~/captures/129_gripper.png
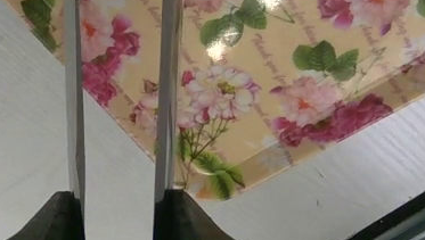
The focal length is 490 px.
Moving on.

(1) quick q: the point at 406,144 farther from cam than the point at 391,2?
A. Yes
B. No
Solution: A.
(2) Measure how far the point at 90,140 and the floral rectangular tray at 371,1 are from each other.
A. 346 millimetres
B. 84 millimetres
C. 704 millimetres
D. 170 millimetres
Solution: D.
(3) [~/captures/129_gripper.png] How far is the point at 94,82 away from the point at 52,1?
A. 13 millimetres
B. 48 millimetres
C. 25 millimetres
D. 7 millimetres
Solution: B.
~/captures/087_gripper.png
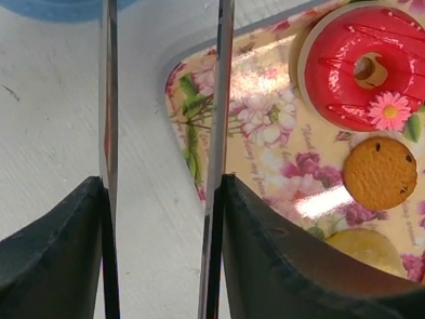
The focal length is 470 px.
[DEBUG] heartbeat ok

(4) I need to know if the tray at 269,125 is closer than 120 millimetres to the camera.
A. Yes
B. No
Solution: B.
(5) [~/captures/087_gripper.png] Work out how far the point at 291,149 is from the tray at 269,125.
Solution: 19 millimetres
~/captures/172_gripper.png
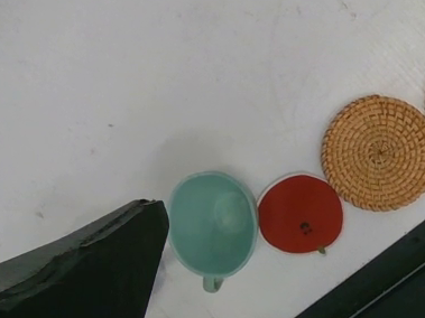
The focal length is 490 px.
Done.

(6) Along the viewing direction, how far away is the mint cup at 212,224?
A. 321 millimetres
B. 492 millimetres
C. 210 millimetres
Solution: B.
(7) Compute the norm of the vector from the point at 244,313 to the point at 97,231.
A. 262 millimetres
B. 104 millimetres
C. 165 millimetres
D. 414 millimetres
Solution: D.
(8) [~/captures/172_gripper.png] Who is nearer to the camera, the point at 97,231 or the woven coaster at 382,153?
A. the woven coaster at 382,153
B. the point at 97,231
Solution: B.
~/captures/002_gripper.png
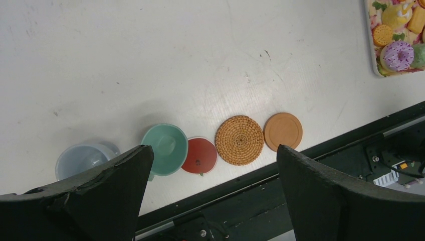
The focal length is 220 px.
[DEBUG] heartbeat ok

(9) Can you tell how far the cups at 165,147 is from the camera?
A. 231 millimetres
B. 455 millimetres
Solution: B.
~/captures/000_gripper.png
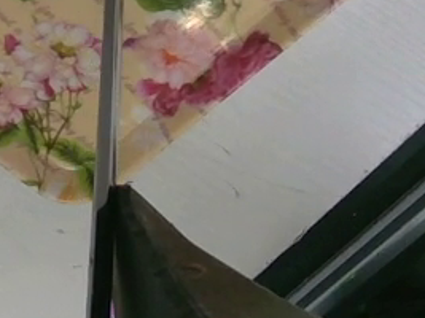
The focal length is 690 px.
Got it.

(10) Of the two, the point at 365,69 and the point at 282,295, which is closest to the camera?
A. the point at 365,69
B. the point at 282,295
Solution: A.
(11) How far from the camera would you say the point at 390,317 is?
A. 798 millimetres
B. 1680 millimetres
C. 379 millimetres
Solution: C.
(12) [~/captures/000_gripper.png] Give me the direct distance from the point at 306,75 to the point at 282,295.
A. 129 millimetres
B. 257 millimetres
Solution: A.
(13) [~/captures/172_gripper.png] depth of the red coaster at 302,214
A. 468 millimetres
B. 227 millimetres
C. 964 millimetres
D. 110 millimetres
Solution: A.
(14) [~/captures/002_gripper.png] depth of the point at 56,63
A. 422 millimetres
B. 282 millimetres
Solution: A.
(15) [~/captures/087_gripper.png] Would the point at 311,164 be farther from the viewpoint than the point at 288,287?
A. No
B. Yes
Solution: B.
